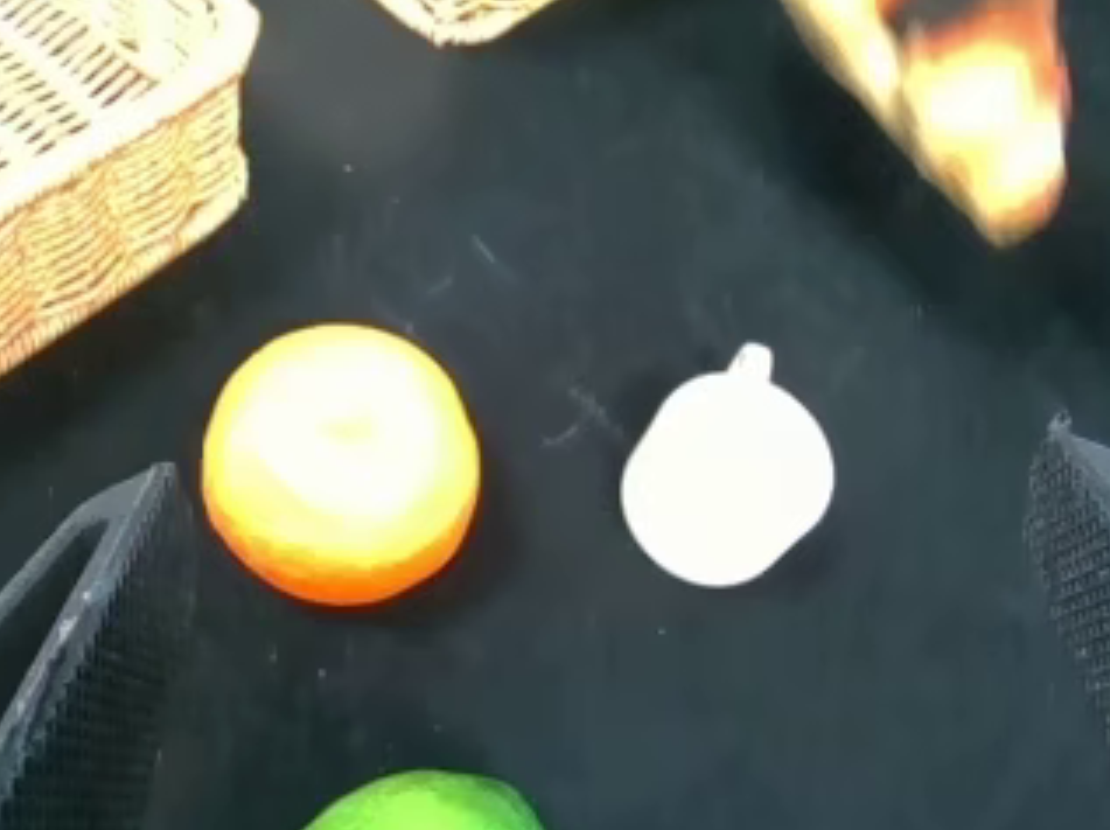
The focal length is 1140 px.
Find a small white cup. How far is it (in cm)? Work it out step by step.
Location: (730, 474)
Opposite edges: (635, 539), (811, 418)
Apparent size = √((811 - 635)² + (539 - 418)²) = 214 px
Real size ≈ 6.2 cm
Depth = focal length × real size / apparent size = 1140 × 6.2 / 214 = 33.0 cm
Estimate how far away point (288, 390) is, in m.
0.29
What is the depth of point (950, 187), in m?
0.34
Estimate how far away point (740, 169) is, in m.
0.43
